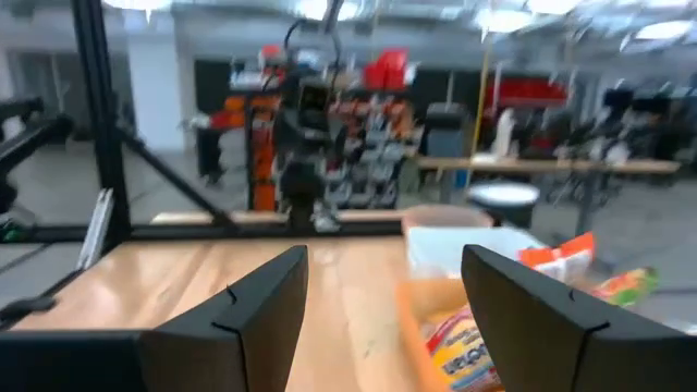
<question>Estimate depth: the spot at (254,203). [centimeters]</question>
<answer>273 cm.</answer>
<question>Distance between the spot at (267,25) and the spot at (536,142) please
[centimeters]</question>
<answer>317 cm.</answer>
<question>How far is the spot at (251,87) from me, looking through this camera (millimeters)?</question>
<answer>2521 mm.</answer>
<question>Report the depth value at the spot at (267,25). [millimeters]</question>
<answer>4055 mm.</answer>
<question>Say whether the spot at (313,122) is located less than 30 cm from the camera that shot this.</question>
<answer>No.</answer>
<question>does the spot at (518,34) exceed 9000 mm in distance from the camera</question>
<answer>No.</answer>
